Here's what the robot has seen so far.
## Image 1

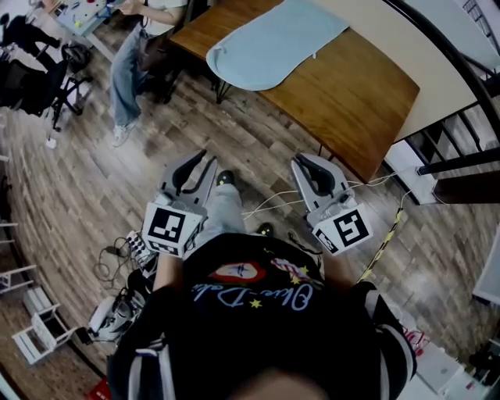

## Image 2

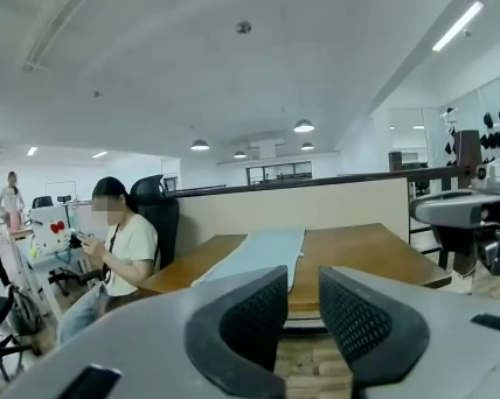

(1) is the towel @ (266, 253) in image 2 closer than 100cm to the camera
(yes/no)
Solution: Yes
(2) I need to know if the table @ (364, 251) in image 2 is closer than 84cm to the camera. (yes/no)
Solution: Yes
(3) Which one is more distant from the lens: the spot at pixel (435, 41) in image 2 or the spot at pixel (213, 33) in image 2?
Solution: spot at pixel (213, 33) in image 2
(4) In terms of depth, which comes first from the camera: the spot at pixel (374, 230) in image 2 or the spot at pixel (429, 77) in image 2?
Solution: spot at pixel (374, 230) in image 2
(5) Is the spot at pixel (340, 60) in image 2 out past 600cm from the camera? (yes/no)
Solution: No
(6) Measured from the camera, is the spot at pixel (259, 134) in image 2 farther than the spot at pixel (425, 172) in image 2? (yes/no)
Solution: Yes
